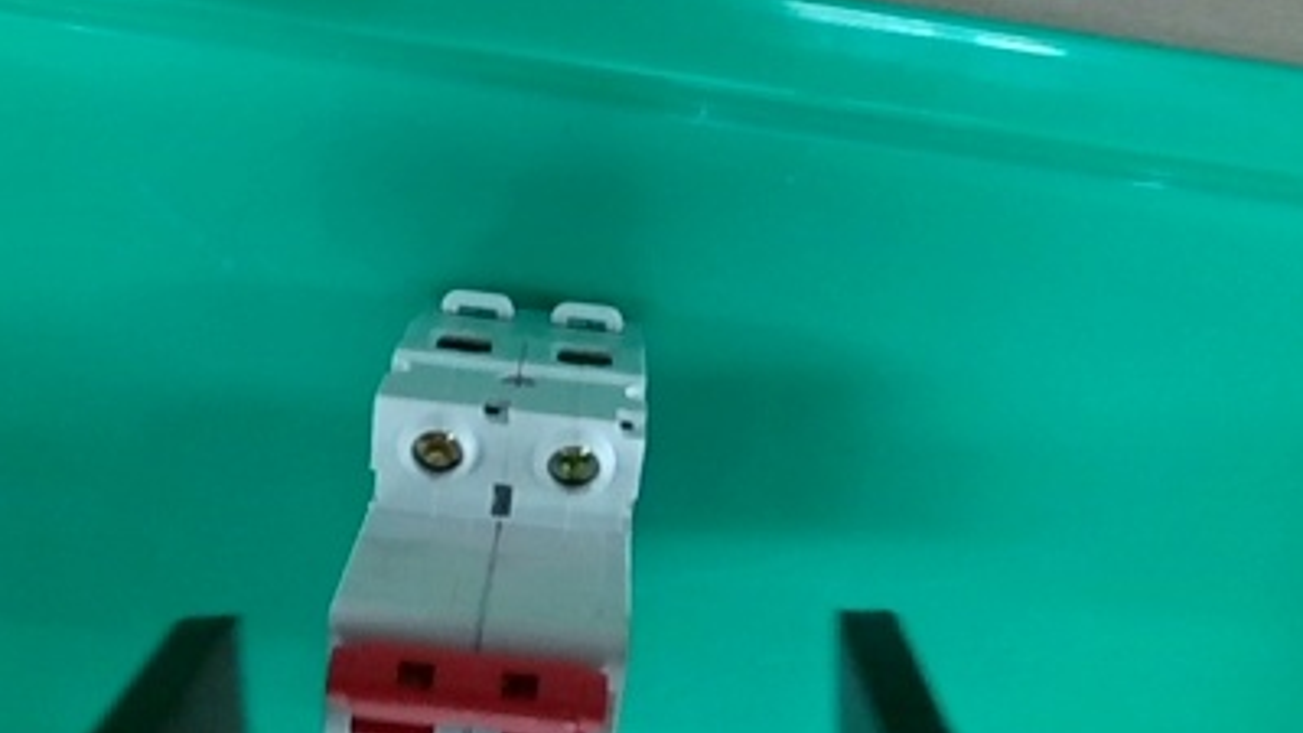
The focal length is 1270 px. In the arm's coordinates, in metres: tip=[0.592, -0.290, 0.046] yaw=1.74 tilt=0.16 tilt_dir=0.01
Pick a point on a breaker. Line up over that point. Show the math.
Breaker: pixel (490, 666)
Where the gripper would land: (537, 656)
Offset right in the picture ≈ -0.004 m
Offset up in the picture ≈ 0.011 m
Picture right, in the arm's axes = (cos(yaw), sin(yaw)) = (cos(1.74), sin(1.74)) = (-0.168, 0.986)
Picture up, in the arm's axes = (-sin(yaw), cos(yaw)) = (-0.986, -0.168)
Move = offset right × picture right + offset up × picture up = -0.004 × (-0.168, 0.986) + 0.011 × (-0.986, -0.168) = (-0.010, -0.006) m
New position = tip + move = (0.592, -0.290) + (-0.010, -0.006) = (0.582, -0.296) m
Length of the move = √((-0.010)² + (-0.006)²) = 0.012 m
Already lined up (within 0.02 m)? 0.012 < 0.02, so yes
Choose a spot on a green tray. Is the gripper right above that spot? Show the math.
Green tray: pixel (1135, 112)
Where the gripper would land: (537, 656)
Offset right in the picture ≈ 0.080 m
Offset up in the picture ≈ 0.066 m
Picture right, in the arm's axes = (cos(yaw), sin(yaw)) = (cos(1.74), sin(1.74)) = (-0.168, 0.986)
Picture up, in the arm's axes = (-sin(yaw), cos(yaw)) = (-0.986, -0.168)
Move = offset right × picture right + offset up × picture up = 0.080 × (-0.168, 0.986) + 0.066 × (-0.986, -0.168) = (-0.079, 0.068) m
New position = tip + move = (0.592, -0.290) + (-0.079, 0.068) = (0.513, -0.222) m
Length of the move = √((-0.079)² + 0.068²) = 0.104 m
Lined up (within 0.02 m)? 0.104 ≥ 0.02, so no
